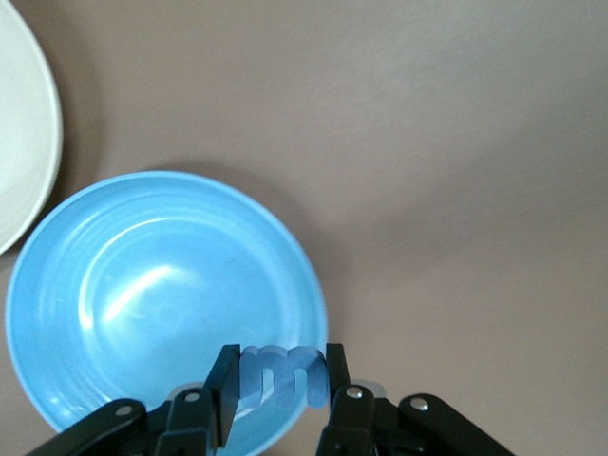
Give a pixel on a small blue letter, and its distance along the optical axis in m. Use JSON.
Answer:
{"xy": [282, 377], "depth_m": 0.149}

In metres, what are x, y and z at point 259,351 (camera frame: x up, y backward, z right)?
(-0.051, -0.151, -0.019)

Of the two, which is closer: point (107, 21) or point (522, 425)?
point (107, 21)

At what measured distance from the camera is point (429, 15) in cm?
22.5

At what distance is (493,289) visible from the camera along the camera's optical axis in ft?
0.816

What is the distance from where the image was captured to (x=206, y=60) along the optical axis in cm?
22.9

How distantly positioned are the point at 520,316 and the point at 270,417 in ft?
0.599

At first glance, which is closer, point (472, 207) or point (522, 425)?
point (472, 207)

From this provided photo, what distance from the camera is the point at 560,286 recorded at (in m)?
0.248

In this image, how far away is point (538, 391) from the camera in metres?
0.259

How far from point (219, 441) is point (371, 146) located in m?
0.183

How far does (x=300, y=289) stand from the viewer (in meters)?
0.235

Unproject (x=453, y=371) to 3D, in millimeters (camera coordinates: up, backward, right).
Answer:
(-100, -257, 104)

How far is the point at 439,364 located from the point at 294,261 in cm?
12.9

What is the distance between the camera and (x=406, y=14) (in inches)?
8.87

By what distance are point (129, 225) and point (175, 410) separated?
15.9cm

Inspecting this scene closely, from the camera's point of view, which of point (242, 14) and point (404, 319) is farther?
point (404, 319)

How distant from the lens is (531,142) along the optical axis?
23.5 cm
